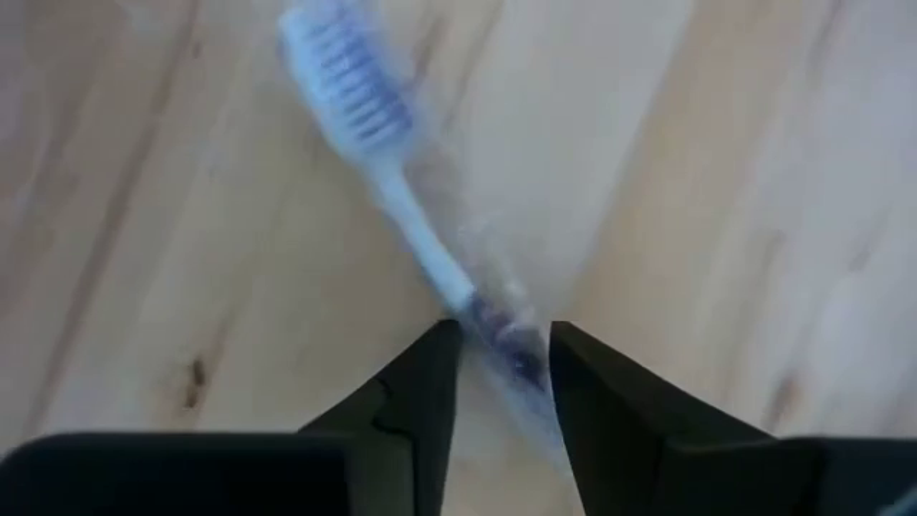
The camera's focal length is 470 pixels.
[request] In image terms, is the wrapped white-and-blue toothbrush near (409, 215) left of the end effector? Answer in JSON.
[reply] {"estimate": true}
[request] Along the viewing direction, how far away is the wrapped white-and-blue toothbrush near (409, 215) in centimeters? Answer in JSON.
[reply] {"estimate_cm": 9.6}
